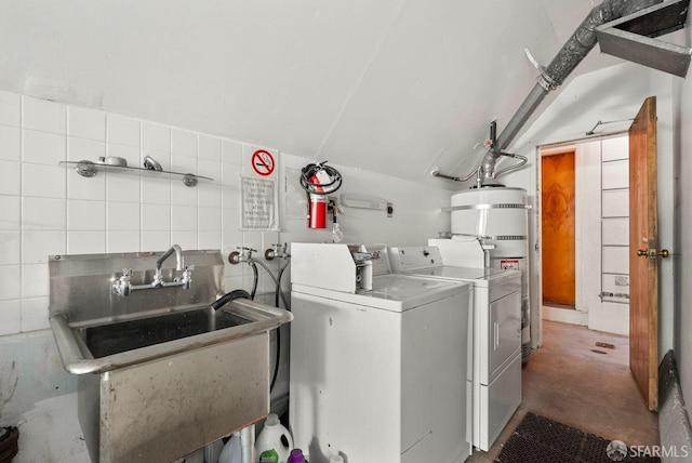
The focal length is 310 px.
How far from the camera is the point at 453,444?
156cm

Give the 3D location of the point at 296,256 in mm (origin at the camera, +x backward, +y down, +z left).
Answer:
(-1689, 141, 272)

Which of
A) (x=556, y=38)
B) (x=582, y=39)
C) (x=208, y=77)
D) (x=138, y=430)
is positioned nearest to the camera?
(x=138, y=430)

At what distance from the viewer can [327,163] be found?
6.59 feet

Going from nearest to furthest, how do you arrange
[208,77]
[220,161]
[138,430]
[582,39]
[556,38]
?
1. [138,430]
2. [208,77]
3. [220,161]
4. [582,39]
5. [556,38]

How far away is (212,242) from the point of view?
1.53 metres

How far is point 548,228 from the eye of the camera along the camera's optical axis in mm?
4363

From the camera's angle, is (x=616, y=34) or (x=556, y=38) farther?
(x=556, y=38)

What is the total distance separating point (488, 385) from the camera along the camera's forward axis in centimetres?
165

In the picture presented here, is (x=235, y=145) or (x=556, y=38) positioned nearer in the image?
(x=235, y=145)

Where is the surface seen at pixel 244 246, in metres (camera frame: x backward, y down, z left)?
(-1.64, 0.08, 0.54)

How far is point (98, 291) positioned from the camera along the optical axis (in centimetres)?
119

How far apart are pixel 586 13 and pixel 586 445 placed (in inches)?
109

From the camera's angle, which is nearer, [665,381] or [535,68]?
[665,381]

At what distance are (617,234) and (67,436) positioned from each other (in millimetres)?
4966

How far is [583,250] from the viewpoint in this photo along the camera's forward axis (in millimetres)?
3873

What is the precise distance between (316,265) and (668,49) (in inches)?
71.8

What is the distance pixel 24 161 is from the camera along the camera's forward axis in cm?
108

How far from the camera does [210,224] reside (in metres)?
1.52

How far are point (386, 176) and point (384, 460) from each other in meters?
1.82

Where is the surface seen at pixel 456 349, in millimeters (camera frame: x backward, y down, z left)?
(-1576, 612, -573)

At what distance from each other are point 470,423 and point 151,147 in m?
2.13

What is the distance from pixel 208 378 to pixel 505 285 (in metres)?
1.69
